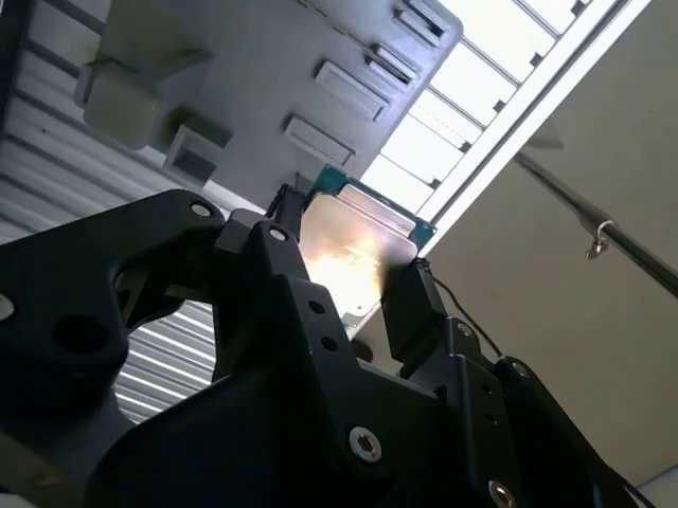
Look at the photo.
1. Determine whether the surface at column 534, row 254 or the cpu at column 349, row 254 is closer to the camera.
The closer one is the cpu at column 349, row 254.
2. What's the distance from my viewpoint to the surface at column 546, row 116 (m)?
It's about 0.336 meters away.
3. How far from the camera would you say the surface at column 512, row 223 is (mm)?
It's 1301 millimeters away.
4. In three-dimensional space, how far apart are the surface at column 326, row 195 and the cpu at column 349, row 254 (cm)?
It comes to 2.4 centimeters.
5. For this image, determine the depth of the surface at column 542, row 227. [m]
Maybe 1.306 meters.
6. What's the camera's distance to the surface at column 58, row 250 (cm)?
Somewhere near 7.2 centimeters.
